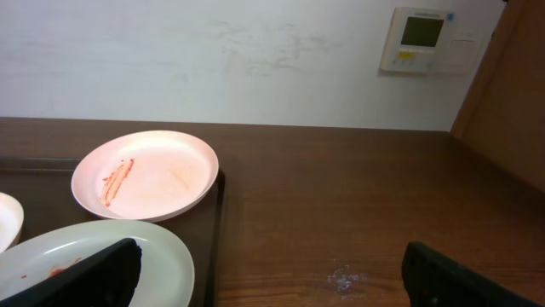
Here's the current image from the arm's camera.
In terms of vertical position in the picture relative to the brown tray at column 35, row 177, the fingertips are further down.
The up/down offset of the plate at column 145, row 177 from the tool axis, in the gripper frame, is 12.6 cm down.
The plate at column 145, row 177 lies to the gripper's left.
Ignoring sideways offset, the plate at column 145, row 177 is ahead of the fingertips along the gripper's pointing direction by 27.1 cm.
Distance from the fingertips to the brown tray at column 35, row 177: 45.0 cm.
